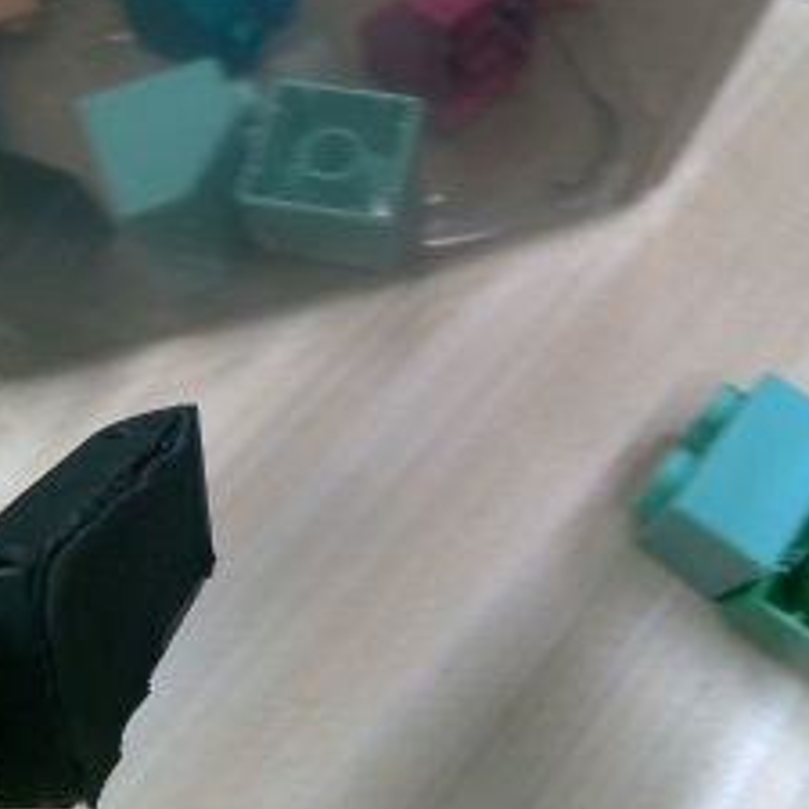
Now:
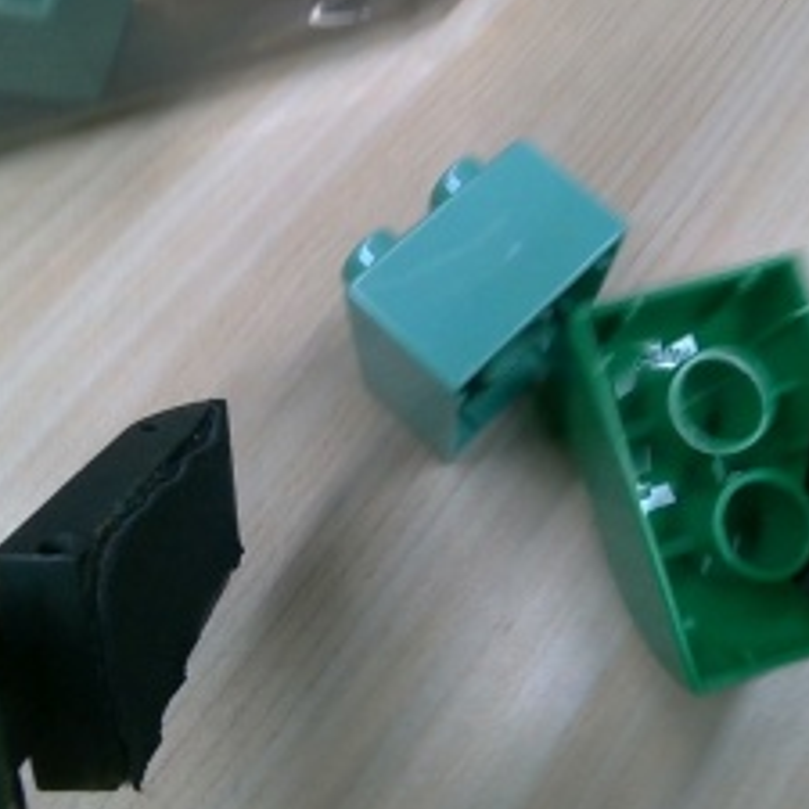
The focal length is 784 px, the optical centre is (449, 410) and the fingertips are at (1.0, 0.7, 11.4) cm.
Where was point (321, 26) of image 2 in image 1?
[555, 214]
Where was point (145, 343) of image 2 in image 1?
[426, 457]
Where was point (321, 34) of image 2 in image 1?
[556, 217]
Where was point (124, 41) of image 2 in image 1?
[417, 230]
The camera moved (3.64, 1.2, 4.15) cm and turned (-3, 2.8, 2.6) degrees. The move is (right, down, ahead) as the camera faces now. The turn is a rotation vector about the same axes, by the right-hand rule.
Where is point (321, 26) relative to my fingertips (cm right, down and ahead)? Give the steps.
Match in image 1: (555, 214)
Lens distortion: small
With the camera's turn undone = (555, 214) rotated by (3, -2.8, -2.6) degrees = (507, 167)
Disparity in x = 507 - 321 = 186 px
Pixels from centre = 507 - 449 = 58 px
Depth = (focal length × move right - pixels from centre × move ahead) / disparity = (784 × 3.64 - 58 × 4.15) / 186 = (2853.76 - 240.7) / 186 = 2613.06 / 186 = 14.0 cm
Right of the camera = (x - centre x) × depth / focal length = (321 - 449) × 14.0 / 784 = -2.3 cm
Down from the camera = (y - centre y) × depth / focal length = (26 - 410) × 14.0 / 784 = -6.9 cm
Offset = (right, down, depth) - fingertips = (-2.3, -6.9, 14.0) - (1.0, 0.7, 11.4) = (-3.3, -7.6, 2.6) cm
Would the fingertips close on that exact spot? no
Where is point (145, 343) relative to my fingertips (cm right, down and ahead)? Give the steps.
Match in image 1: (426, 457)
Lens distortion: small
With the camera's turn undone = (426, 457) rotated by (3, -2.8, -2.6) degrees = (389, 418)
Disparity in x = 389 - 145 = 244 px
Pixels from centre = 389 - 449 = -60 px
Depth = (focal length × move right - pixels from centre × move ahead) / disparity = (784 × 3.64 - (-60) × 4.15) / 244 = (2853.76 - (-249)) / 244 = 3102.76 / 244 = 12.7 cm
Right of the camera = (x - centre x) × depth / focal length = (145 - 449) × 12.7 / 784 = -4.9 cm
Down from the camera = (y - centre y) × depth / focal length = (343 - 410) × 12.7 / 784 = -1.1 cm
Offset = (right, down, depth) - fingertips = (-4.9, -1.1, 12.7) - (1.0, 0.7, 11.4) = (-5.9, -1.8, 1.3) cm
Would the fingertips close on that exact spot? no
